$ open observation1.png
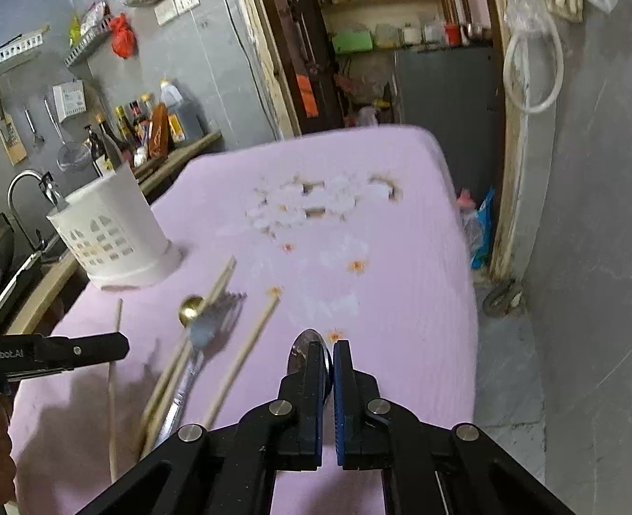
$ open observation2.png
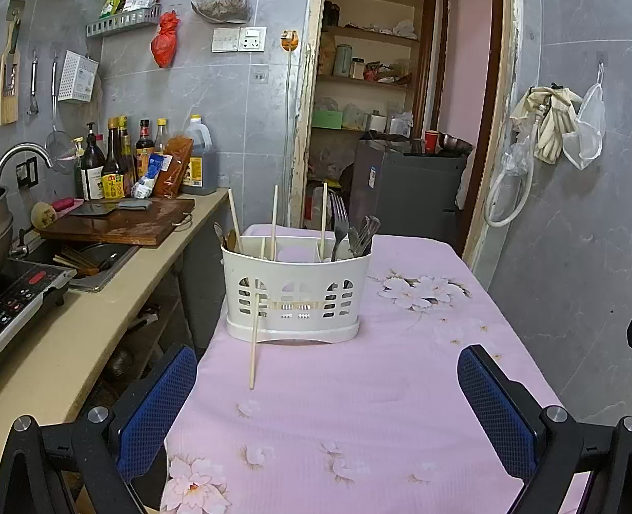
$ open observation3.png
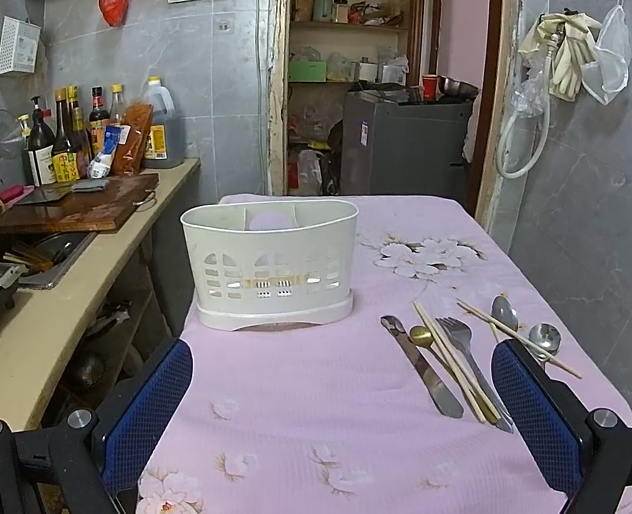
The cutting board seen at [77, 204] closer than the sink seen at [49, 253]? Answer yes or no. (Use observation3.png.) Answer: No.
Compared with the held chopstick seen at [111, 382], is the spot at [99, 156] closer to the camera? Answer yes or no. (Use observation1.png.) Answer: No.
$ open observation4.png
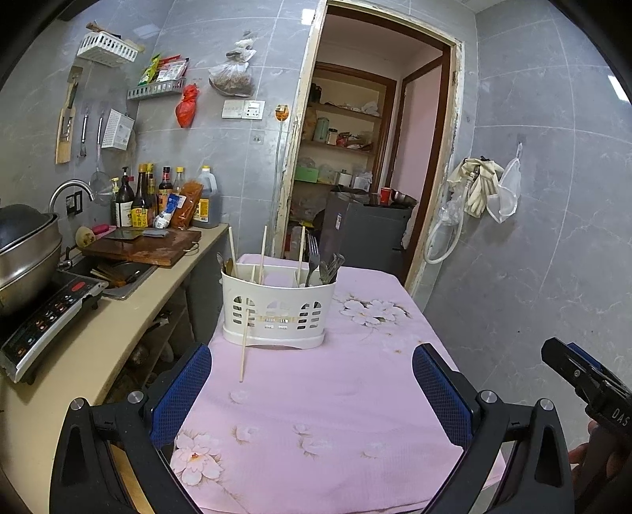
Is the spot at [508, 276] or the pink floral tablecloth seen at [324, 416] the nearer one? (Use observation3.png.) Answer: The pink floral tablecloth seen at [324, 416].
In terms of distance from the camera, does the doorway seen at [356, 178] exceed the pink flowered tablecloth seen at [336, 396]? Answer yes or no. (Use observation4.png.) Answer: Yes.
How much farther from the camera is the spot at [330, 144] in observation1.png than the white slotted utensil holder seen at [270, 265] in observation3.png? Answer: 8.9 cm.
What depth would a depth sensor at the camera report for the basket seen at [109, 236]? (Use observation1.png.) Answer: 25.1 cm.
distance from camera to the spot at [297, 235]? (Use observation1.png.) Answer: 28.0 cm.
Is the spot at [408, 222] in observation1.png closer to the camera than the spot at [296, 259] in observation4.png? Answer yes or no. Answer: Yes.
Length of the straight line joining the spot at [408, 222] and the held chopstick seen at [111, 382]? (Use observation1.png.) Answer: 29.9 cm.
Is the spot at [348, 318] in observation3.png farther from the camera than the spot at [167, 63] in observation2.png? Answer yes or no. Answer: No.
